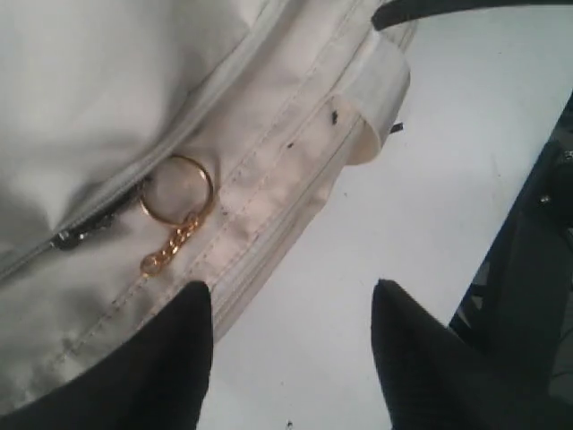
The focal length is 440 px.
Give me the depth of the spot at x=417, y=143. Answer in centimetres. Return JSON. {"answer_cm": 38.9}
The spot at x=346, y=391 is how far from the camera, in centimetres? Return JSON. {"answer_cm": 30.9}
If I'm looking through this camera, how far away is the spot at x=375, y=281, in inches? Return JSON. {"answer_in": 13.4}
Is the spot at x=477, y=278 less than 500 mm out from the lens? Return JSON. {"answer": true}
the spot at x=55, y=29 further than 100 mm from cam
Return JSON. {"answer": true}
